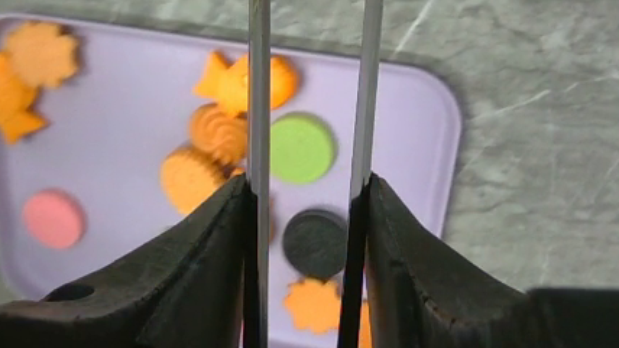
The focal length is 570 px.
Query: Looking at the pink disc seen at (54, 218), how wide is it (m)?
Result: 0.043 m
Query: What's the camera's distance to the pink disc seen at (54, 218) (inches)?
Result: 15.6 in
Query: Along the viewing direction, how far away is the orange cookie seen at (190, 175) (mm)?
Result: 351 mm
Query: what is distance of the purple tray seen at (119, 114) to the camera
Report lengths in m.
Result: 0.366 m
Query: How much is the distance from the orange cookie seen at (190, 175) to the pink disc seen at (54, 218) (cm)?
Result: 12.1 cm
